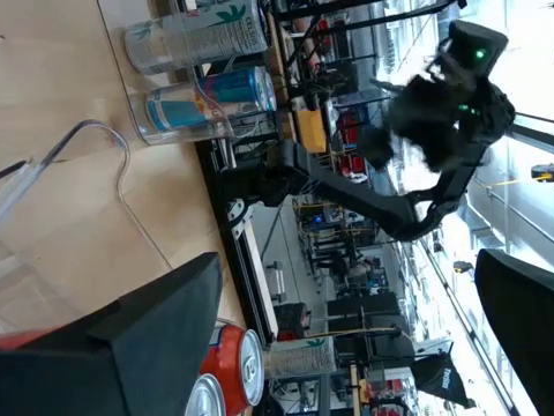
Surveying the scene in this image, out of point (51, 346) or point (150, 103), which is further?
point (150, 103)

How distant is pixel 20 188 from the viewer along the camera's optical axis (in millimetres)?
249

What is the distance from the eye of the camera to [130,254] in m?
0.34

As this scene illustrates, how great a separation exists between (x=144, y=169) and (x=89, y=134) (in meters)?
0.07

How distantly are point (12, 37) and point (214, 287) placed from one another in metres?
0.25

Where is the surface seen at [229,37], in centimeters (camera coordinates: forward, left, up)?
(36.7, 4.5, 16.4)

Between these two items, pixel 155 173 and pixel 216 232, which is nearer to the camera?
pixel 155 173

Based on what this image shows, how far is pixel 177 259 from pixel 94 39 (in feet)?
0.72

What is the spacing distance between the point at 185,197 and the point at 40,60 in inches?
8.14

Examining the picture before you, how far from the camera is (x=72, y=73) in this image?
0.30 m

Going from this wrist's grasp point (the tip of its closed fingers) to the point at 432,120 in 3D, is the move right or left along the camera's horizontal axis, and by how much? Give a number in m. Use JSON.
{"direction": "right", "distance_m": 0.165}

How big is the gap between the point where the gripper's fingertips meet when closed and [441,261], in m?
4.10

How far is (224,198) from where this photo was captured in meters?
0.55

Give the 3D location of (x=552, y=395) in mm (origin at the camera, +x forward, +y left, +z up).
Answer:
(72, -57, -39)

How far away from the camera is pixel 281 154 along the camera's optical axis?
60.4 centimetres

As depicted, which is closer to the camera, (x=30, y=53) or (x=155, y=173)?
(x=30, y=53)

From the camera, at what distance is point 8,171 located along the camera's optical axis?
0.24 metres

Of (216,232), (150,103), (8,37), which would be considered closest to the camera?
(8,37)

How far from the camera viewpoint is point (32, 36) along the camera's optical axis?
0.27 metres

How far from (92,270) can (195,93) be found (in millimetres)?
200

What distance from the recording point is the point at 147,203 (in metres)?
0.38

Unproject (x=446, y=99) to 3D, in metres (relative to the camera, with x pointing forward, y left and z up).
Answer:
(0.420, -0.197, 0.126)

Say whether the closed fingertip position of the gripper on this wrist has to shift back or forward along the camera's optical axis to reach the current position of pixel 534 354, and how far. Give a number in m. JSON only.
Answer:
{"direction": "back", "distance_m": 0.033}

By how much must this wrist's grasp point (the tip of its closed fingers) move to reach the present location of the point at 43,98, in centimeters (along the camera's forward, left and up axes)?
(16.5, 18.1, 9.4)

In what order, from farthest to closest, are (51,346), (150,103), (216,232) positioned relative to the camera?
1. (216,232)
2. (150,103)
3. (51,346)

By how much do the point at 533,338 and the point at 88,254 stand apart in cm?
29.5

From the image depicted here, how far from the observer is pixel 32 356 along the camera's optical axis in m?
0.05
